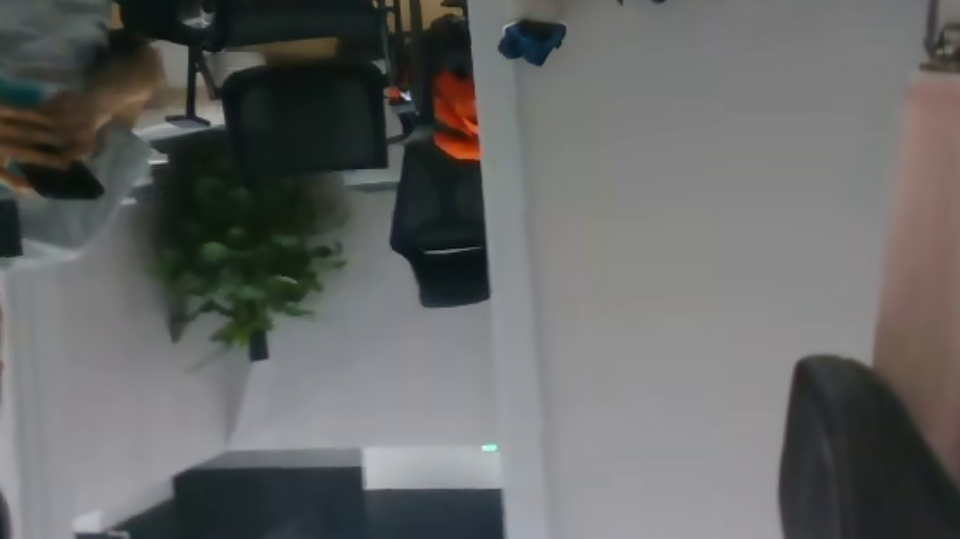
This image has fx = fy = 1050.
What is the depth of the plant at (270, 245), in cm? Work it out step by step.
Actual span ~ 74.0 cm
Edges: (159, 239), (340, 250)
Span in pixels = sqrt((340 - 159)**2 + (250 - 239)**2) = 181 px
Depth = focal length * actual span / span in pixels = 1050 * 74.0 / 181 = 429.3 cm
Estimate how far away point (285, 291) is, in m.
4.113
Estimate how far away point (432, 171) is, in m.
2.949
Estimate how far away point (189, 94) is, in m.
2.731
